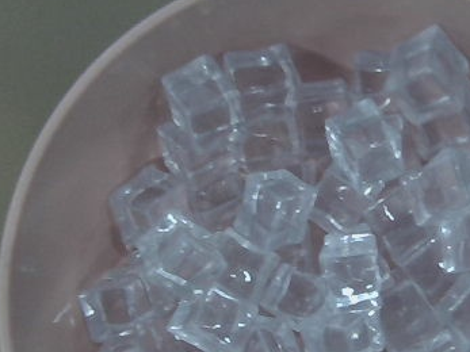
I'd like the distance from the camera to the ice near column 271, row 218.
a: 24 centimeters b: 15 centimeters
Answer: a: 24 centimeters
Would a 4 centimeters slot accommodate the ice near column 271, row 218 widthwise?
a: No b: Yes
Answer: b: Yes
